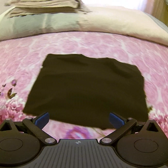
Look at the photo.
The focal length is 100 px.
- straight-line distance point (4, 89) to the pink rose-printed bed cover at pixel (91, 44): 52.3 cm
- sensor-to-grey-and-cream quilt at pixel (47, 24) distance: 54.2 cm
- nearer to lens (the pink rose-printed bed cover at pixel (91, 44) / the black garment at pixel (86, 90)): the black garment
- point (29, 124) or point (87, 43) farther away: point (87, 43)
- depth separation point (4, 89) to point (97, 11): 30.0 cm
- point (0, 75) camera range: 38.5 cm
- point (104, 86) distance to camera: 35.0 cm
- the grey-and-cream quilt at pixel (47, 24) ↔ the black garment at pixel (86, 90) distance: 55.2 cm
